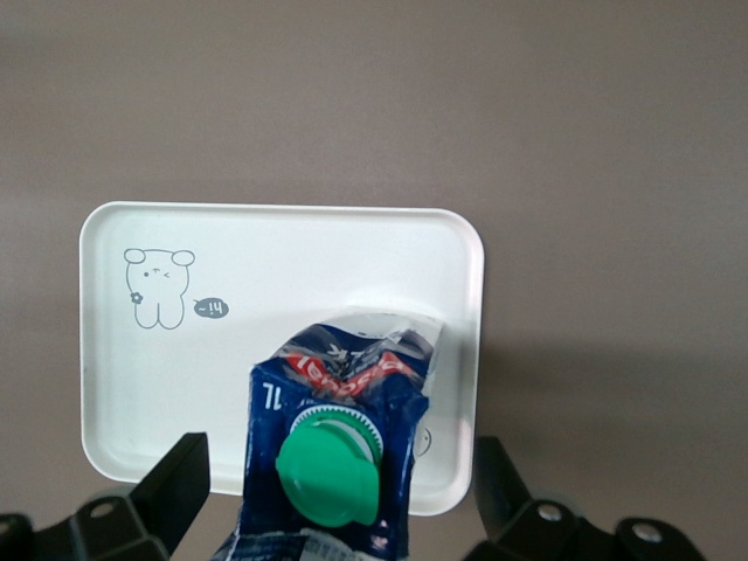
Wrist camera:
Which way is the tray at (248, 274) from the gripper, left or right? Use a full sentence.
Relative to the end effector, the tray at (248, 274) falls on the left.

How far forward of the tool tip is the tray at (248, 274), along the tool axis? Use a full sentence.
Ignoring sideways offset, the tray at (248, 274) is ahead of the fingertips along the approach axis by 184 mm.

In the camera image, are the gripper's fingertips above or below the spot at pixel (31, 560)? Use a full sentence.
In the camera image, the gripper's fingertips are above the spot at pixel (31, 560).

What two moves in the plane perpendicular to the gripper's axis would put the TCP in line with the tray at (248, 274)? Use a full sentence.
It's 84 mm to the left and 45 mm up in the gripper's frame.

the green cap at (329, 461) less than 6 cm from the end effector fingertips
Yes

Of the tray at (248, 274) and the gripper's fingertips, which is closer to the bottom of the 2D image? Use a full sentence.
The gripper's fingertips are nearer the bottom of the 2D image than the tray at (248, 274).

